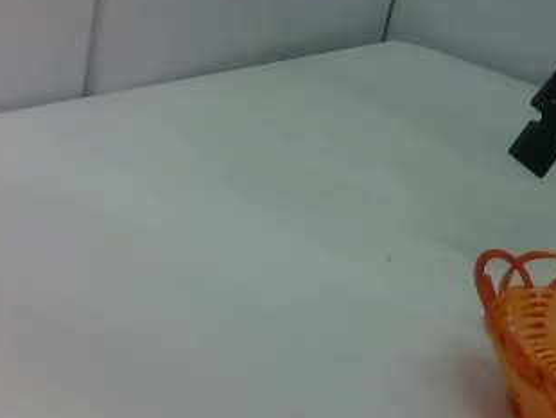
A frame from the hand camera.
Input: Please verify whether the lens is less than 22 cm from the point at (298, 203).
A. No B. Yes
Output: A
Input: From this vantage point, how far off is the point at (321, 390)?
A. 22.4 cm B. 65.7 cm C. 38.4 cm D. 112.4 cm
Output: C
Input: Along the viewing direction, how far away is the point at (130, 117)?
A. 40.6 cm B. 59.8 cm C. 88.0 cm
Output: B
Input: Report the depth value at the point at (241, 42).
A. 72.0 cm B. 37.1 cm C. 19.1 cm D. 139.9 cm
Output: A
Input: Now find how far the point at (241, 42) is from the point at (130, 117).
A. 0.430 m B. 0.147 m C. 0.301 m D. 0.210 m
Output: B
